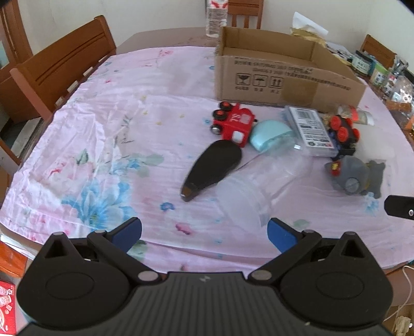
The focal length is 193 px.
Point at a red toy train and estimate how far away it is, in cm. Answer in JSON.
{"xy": [234, 124], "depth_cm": 21.0}
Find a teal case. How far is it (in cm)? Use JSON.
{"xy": [271, 135], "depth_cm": 20.9}
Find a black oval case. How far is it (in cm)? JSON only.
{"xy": [212, 169], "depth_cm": 19.1}
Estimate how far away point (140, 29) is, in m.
1.048
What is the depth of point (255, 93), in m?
0.259
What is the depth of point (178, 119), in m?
0.254
